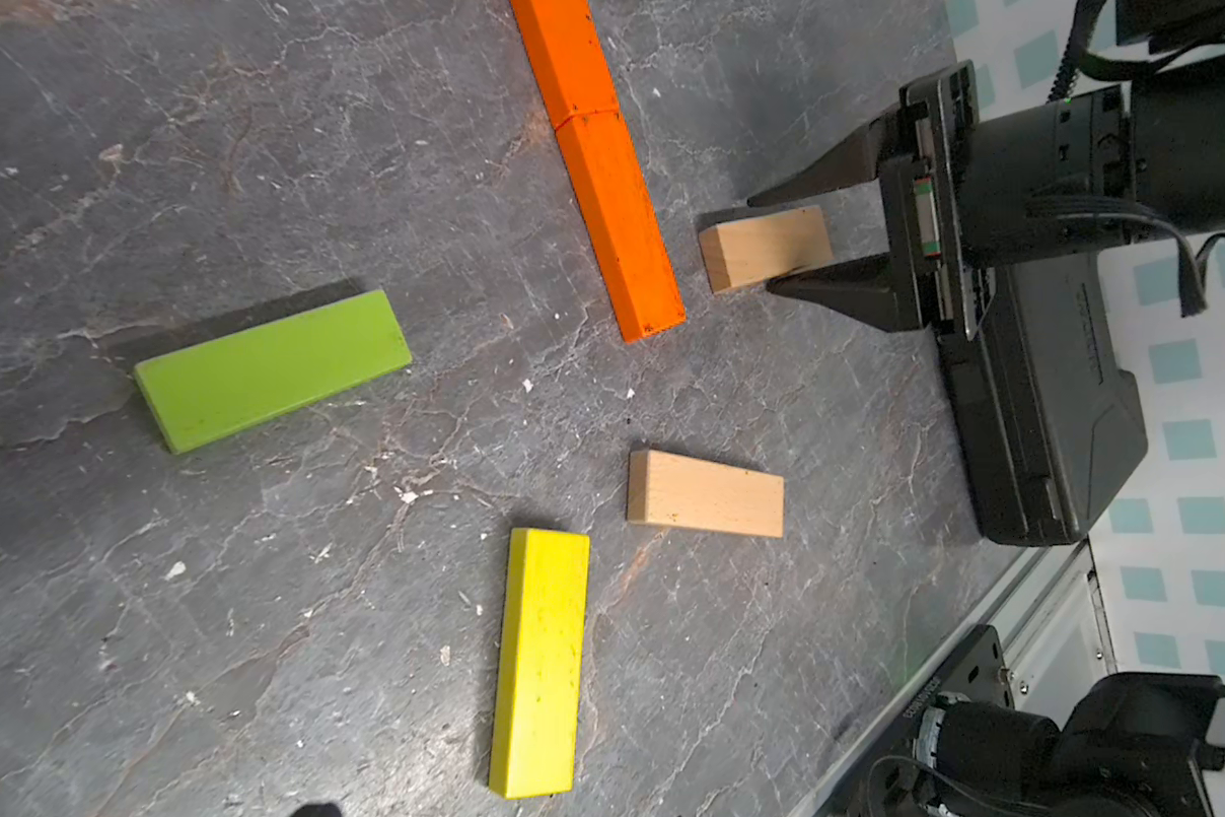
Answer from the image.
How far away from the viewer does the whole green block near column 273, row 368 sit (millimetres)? It's about 203 millimetres away.
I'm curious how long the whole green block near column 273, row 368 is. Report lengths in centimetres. Somewhere around 7.4 centimetres.
